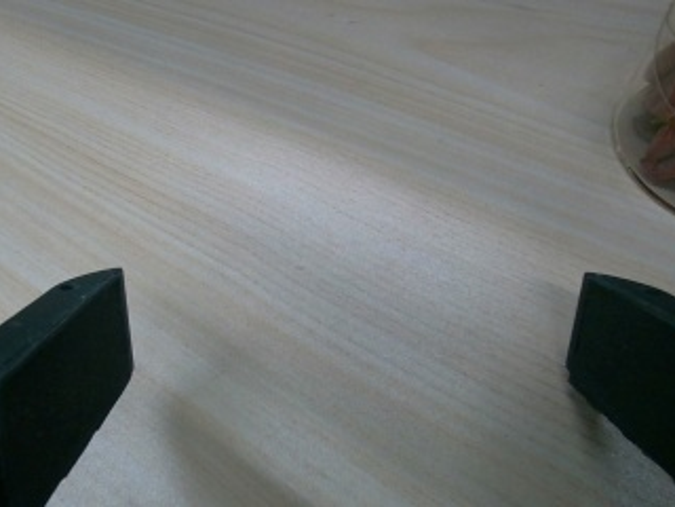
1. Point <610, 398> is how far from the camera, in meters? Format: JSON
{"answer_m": 0.079}
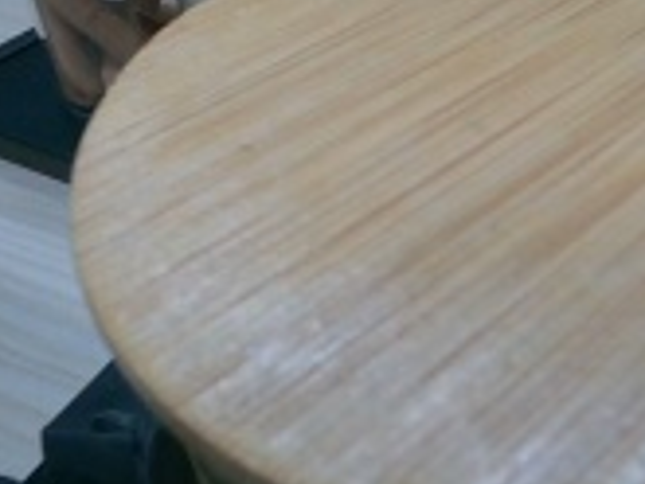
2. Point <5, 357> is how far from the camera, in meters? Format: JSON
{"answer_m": 0.294}
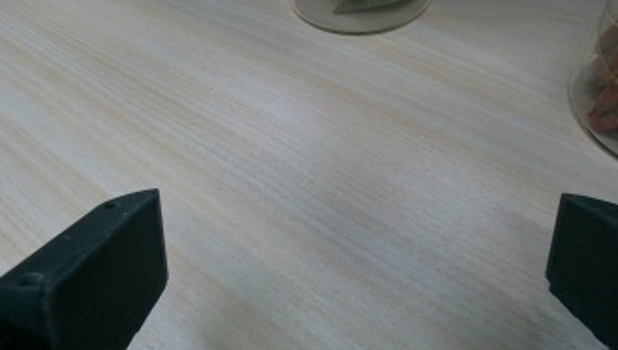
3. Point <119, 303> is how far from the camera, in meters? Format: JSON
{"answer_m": 0.065}
